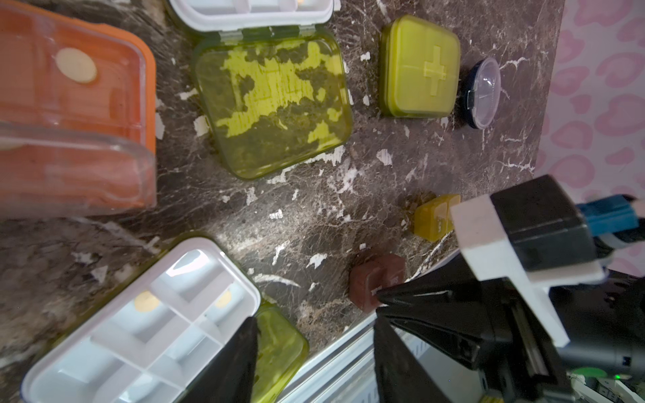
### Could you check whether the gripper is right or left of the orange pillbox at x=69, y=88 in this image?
Right

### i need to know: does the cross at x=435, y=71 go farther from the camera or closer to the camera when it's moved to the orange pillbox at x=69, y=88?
Closer

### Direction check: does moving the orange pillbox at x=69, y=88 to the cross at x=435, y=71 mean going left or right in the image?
Right

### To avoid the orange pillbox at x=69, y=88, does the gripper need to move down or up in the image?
Down

